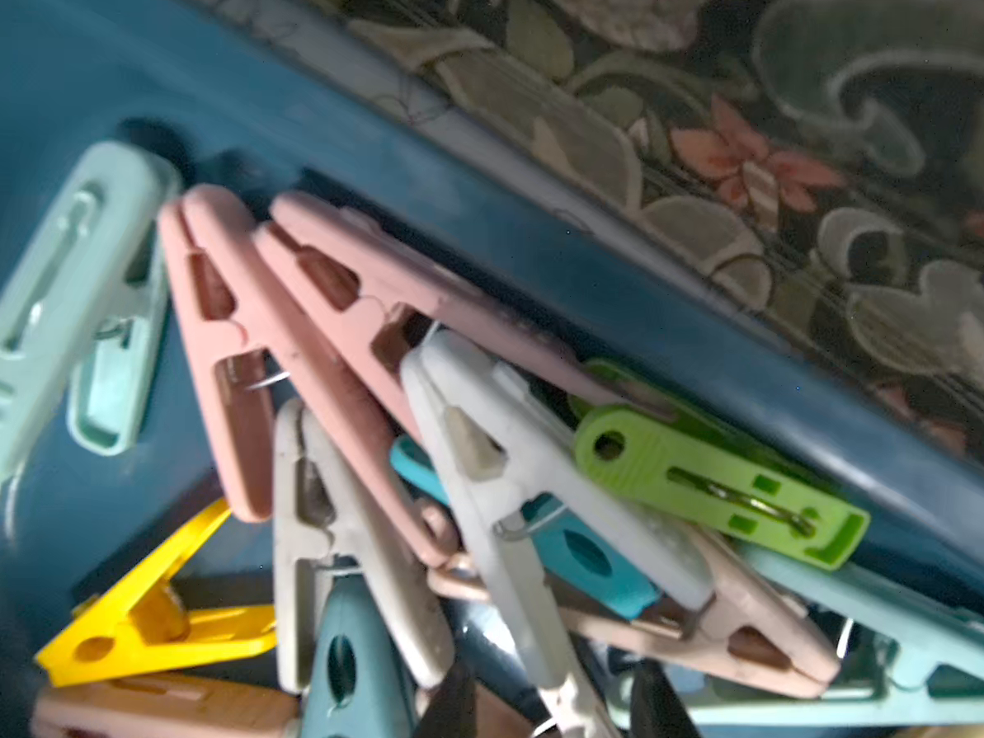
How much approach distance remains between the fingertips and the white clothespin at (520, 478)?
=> Looks like 17 millimetres.
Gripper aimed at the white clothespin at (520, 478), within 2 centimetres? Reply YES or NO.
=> NO.
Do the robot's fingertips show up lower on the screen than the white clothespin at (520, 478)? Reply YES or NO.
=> YES.
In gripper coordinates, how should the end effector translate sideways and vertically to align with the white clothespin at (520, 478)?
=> Go 5 millimetres left and 30 millimetres up.
